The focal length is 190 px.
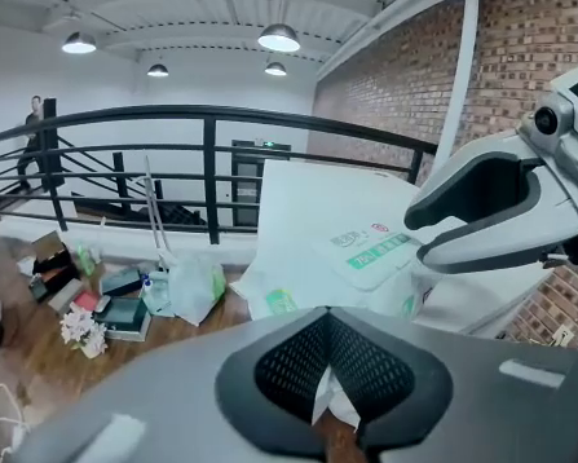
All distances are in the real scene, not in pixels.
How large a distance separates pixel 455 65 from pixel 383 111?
1071 millimetres

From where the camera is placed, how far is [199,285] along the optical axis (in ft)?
3.159

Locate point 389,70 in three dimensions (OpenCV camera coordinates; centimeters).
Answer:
(109.3, -187.8, 162.5)

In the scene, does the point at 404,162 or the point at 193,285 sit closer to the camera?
the point at 193,285

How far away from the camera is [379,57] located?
1786mm

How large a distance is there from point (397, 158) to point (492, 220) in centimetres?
203.8

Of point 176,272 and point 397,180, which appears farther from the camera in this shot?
point 176,272

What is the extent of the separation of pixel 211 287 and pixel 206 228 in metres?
0.621

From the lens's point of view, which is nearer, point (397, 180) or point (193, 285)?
point (397, 180)

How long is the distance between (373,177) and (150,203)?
3.459ft

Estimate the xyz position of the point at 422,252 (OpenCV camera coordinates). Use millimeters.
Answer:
(81, 15, 103)

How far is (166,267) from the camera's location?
1091mm

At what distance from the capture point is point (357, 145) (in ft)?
8.527

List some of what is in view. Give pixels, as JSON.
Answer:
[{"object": "black railing", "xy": [175, 126]}, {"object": "brick wall", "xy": [523, 29]}]

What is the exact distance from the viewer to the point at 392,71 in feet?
5.183

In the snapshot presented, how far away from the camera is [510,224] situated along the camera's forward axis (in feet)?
0.212

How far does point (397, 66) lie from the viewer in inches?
58.16

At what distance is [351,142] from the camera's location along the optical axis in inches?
111.00
